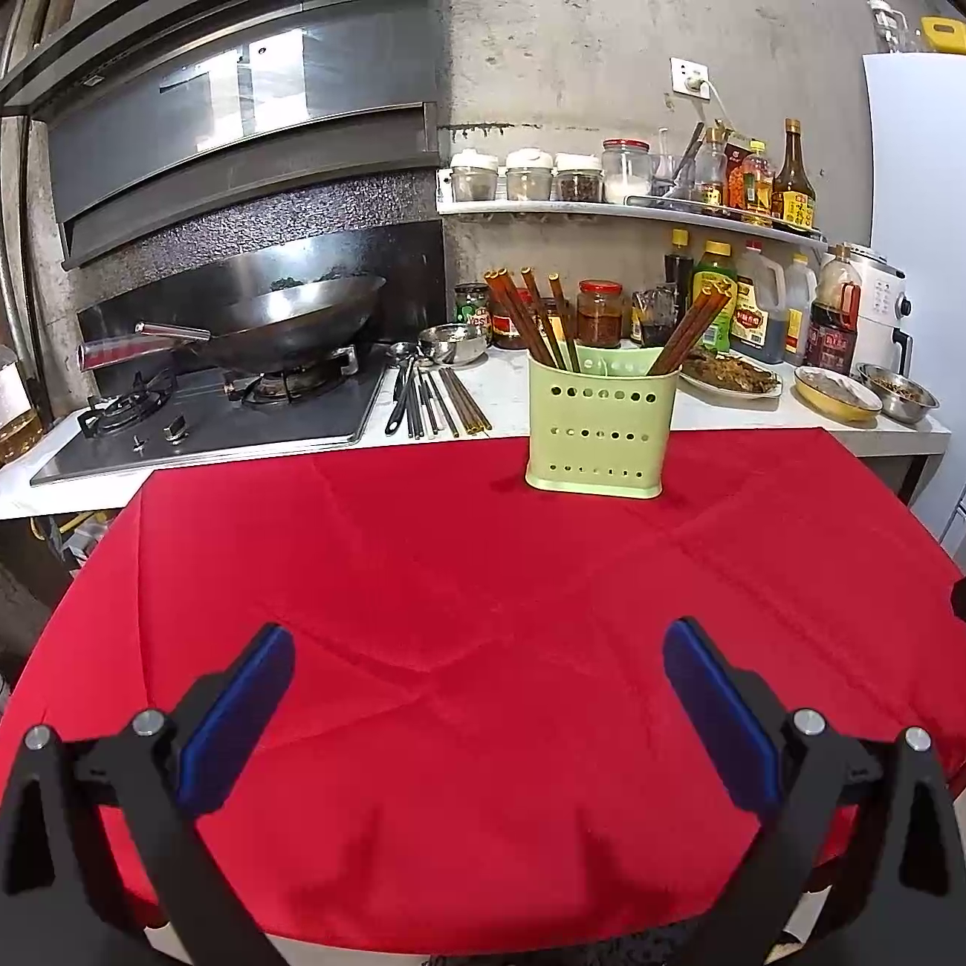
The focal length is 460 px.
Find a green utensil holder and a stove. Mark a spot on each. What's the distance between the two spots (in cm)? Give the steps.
Green utensil holder: at (600, 420), depth ≈ 40.6 cm
Stove: at (320, 417), depth ≈ 61.9 cm
Difference in the image plane ≈ 34.0 cm
Depth difference = 61.9 − 40.6 = 21.3 cm
Total distance = √(difference in the image plane² + depth difference²) = √(34.0² + 21.3²) = 40.1 cm
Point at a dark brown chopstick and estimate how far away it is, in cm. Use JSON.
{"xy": [559, 357], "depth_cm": 39.3}
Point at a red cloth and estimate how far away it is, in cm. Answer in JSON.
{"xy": [481, 762], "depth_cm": 23.9}
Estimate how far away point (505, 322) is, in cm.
81.7
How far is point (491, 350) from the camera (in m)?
0.86
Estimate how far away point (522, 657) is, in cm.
30.1
